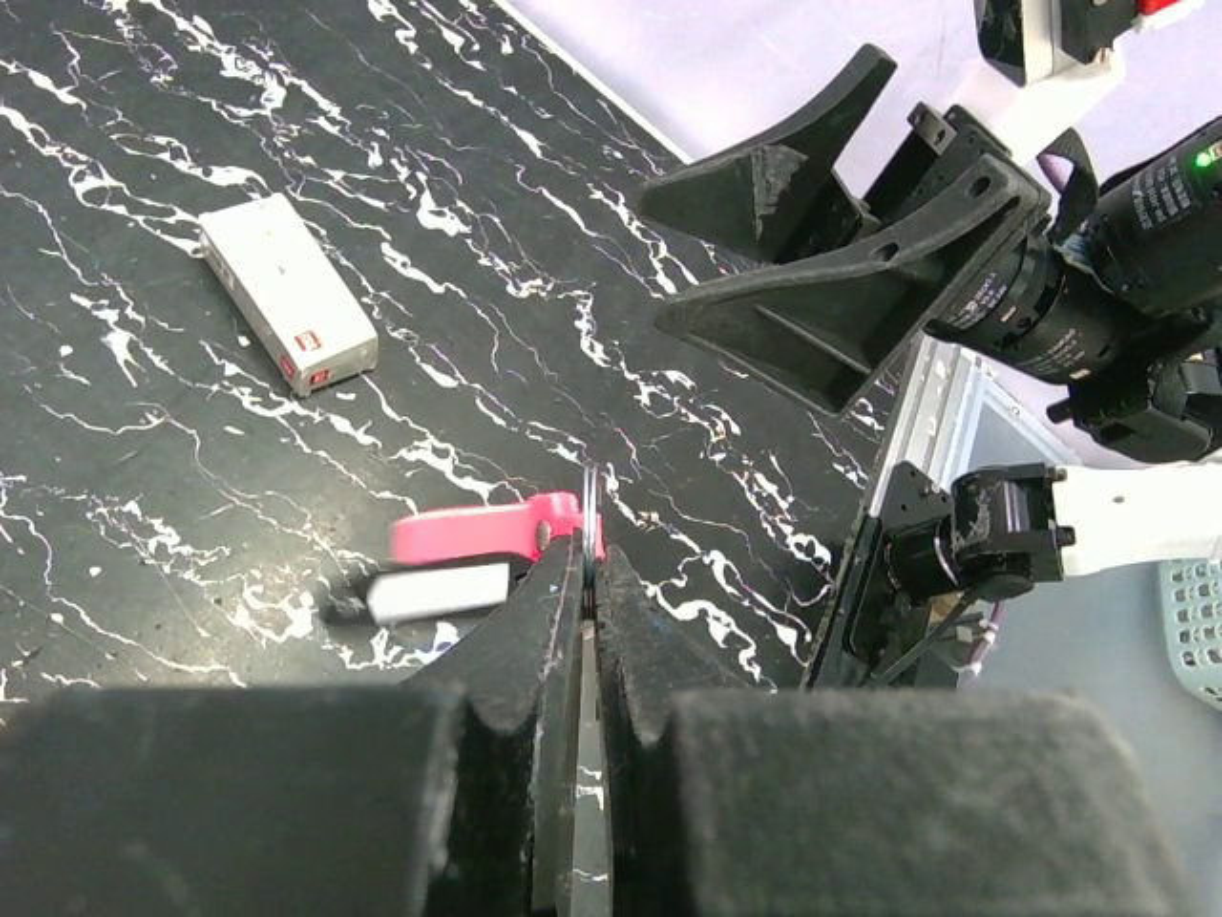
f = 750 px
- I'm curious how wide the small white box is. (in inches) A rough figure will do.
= 2
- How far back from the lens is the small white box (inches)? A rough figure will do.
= 17
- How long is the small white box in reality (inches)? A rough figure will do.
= 5
